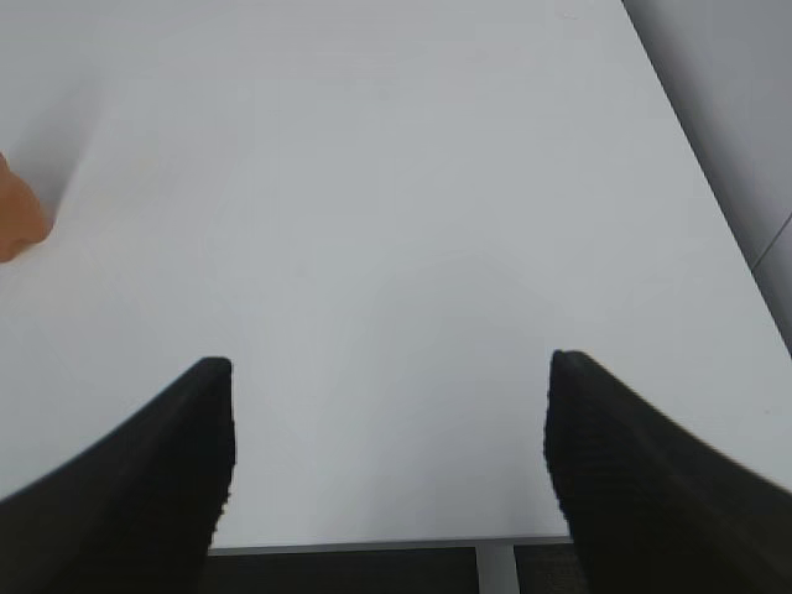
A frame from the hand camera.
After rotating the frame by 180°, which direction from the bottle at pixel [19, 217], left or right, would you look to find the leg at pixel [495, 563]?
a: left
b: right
a: left
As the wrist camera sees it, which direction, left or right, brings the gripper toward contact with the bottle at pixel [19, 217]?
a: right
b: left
b: left
